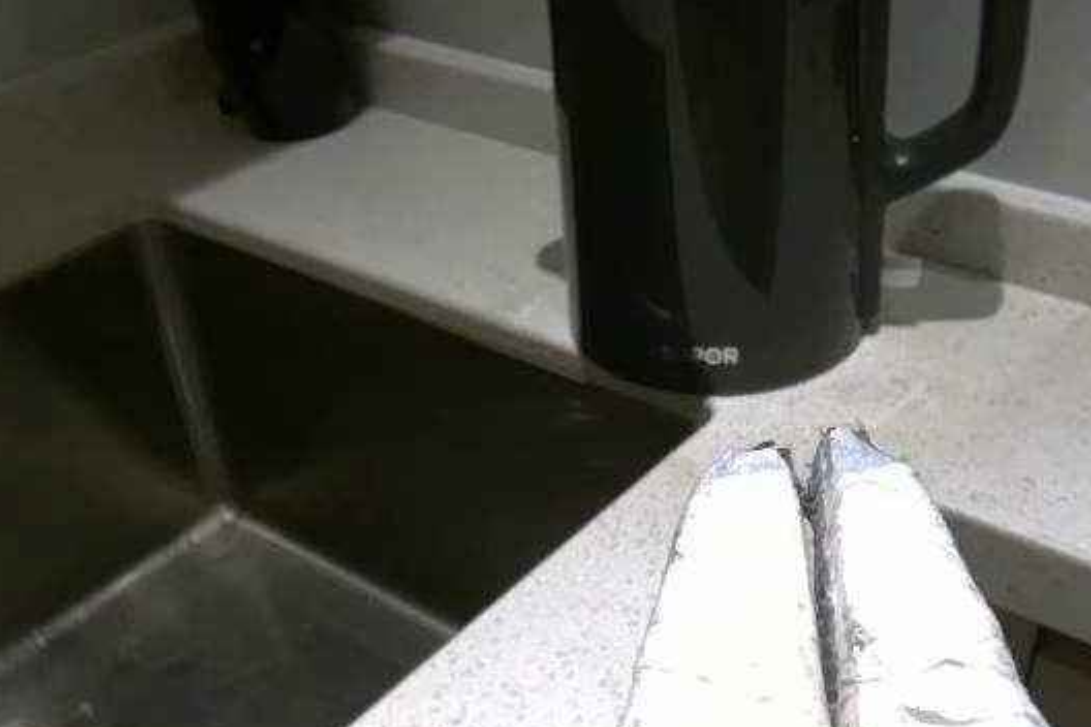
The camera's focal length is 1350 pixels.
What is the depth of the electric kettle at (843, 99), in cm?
55.1
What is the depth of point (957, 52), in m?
0.604
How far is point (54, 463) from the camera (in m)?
0.712
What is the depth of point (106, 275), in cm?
70.4
